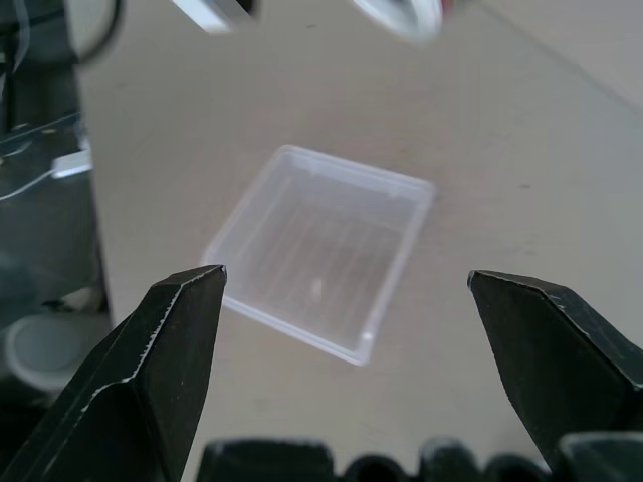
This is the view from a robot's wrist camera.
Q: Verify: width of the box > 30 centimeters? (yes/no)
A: no
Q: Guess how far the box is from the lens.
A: 26.4 centimeters
